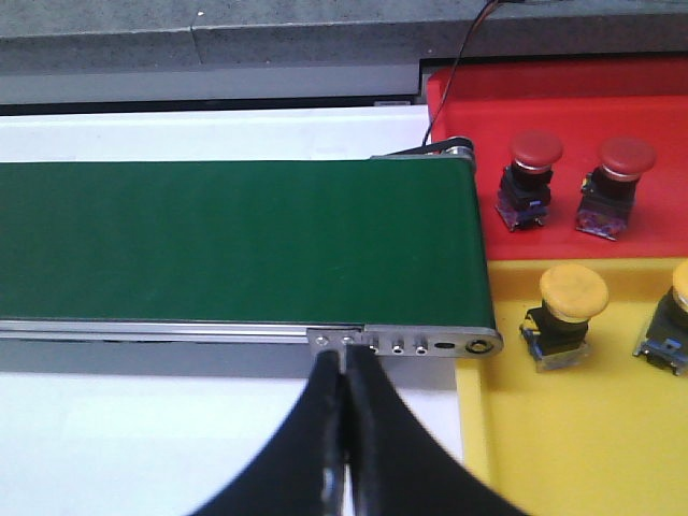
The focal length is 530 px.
The 3D distance between the yellow button seen at <574, 290> and the red mushroom-cap button seen at <625, 155> comes to 5.1 inches.
Between the yellow tray seen at <586, 440> and the red mushroom-cap button seen at <625, 155>, the one that lies farther from the camera is the red mushroom-cap button.
The yellow button seen at <574, 290> is roughly 1.4 inches across.
